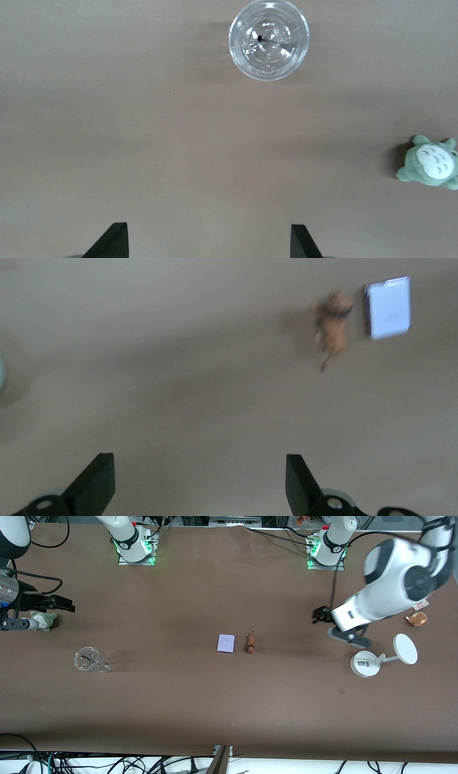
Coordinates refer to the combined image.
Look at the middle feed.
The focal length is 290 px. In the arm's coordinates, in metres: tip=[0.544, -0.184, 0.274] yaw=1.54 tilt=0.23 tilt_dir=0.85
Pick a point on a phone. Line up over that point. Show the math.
Phone: pixel (388, 308)
Spot straight below the gripper: (178, 350)
Error right in the image ~ 0.334 m
Error up in the image ~ 0.051 m
Image right, in the arm's axes = (cos(yaw), sin(yaw)) = (cos(1.54), sin(1.54)) = (0.031, 1.000)
Image up, in the arm's axes = (-sin(yaw), cos(yaw)) = (-1.000, 0.031)
Move = error right * image right + error up * image up = 0.334 * (0.031, 1.000) + 0.051 * (-1.000, 0.031) = (-0.041, 0.336) m
New position = tip + move = (0.544, -0.184) + (-0.041, 0.336) = (0.503, 0.152) m
Distance to move = sqrt((-0.041)**2 + 0.336**2) = 0.338 m
Already lined up (within 0.02 m)? 0.338 >= 0.02, so no
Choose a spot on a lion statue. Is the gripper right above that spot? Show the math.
Lion statue: pixel (333, 327)
Spot straight below the gripper: (178, 350)
Error right in the image ~ 0.246 m
Error up in the image ~ 0.022 m
Image right, in the arm's axes = (cos(yaw), sin(yaw)) = (cos(1.54), sin(1.54)) = (0.031, 1.000)
Image up, in the arm's axes = (-sin(yaw), cos(yaw)) = (-1.000, 0.031)
Move = error right * image right + error up * image up = 0.246 * (0.031, 1.000) + 0.022 * (-1.000, 0.031) = (-0.014, 0.247) m
New position = tip + move = (0.544, -0.184) + (-0.014, 0.247) = (0.530, 0.063) m
Distance to move = sqrt((-0.014)**2 + 0.247**2) = 0.247 m
Lined up (within 0.02 m)? 0.247 >= 0.02, so no
